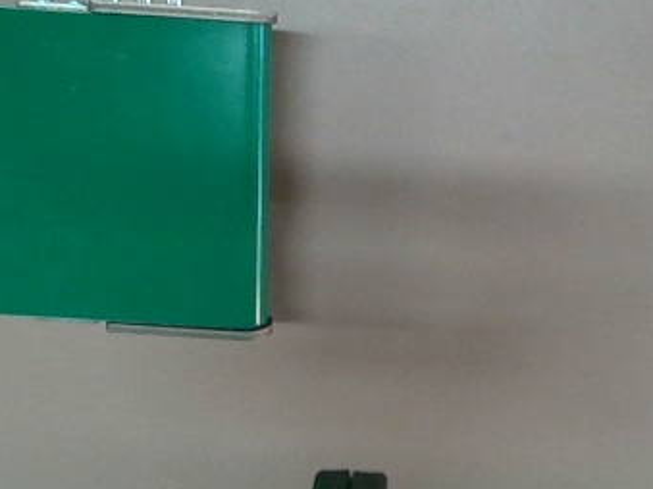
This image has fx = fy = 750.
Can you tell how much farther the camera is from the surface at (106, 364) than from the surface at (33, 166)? 0.108 m
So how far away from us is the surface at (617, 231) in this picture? 0.419 m
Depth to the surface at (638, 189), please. 0.410 m
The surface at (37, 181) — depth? 0.371 m
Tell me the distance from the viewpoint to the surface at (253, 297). 0.382 m
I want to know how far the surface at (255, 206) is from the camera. 0.369 m
